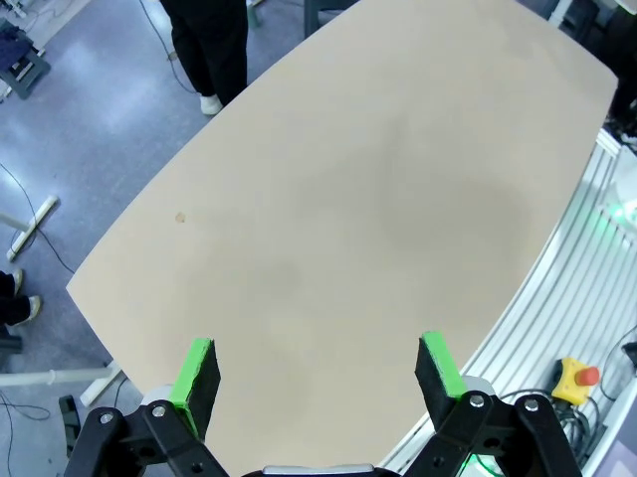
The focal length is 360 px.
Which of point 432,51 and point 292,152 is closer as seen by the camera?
point 292,152

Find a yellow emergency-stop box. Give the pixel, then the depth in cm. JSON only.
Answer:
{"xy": [577, 378], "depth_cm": 52.0}

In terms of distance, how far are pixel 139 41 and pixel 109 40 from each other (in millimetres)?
313

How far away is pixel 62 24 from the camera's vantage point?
2.14 metres

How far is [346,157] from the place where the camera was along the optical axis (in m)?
0.59

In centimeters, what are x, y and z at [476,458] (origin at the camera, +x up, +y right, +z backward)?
(-40.6, 30.1, -55.2)

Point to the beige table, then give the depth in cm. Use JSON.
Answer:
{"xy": [348, 220], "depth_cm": 55.9}

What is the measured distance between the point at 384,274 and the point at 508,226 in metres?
0.23

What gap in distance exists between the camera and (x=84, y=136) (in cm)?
174.6

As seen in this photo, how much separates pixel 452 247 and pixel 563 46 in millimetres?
633

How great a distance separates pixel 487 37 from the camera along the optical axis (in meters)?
0.65

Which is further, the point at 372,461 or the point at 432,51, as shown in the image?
the point at 432,51

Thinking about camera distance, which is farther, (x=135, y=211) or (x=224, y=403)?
(x=135, y=211)

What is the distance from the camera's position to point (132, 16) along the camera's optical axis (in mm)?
2007

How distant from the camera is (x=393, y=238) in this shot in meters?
0.55

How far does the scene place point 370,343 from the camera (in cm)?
50.9

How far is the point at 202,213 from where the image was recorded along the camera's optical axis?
1.907ft

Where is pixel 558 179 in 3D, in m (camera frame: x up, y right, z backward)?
(0.118, 0.443, -0.551)

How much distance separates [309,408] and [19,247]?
198.8 centimetres
